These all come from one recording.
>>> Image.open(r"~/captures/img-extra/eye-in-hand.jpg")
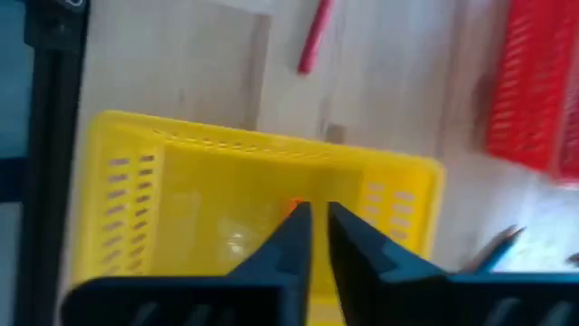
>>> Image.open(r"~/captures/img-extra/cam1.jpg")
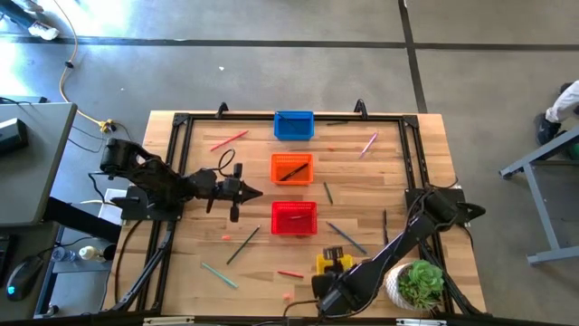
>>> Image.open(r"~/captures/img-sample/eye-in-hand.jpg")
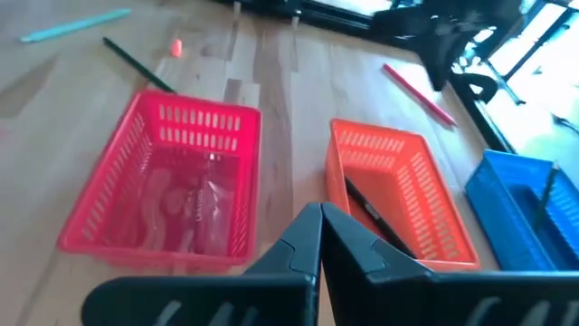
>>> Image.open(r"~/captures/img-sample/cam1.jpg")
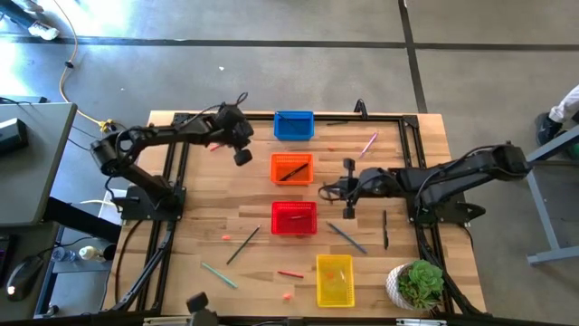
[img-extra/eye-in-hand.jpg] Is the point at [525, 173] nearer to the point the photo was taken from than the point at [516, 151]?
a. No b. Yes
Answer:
a
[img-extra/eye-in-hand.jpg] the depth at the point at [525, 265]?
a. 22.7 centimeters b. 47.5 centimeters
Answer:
a
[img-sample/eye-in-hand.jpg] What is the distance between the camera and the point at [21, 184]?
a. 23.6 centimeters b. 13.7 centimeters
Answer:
a
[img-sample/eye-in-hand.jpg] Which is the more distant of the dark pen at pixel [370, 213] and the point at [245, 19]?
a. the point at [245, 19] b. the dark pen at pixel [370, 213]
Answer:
a
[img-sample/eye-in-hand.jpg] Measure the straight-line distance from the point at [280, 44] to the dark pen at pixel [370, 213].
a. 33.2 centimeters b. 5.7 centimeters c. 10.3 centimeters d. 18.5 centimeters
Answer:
a
